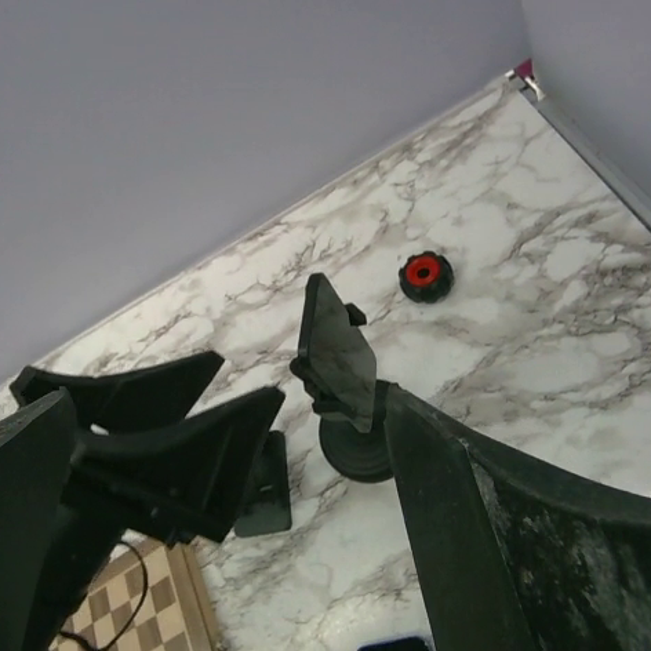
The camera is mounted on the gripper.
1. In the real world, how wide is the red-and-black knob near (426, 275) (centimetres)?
Something like 5.6 centimetres.
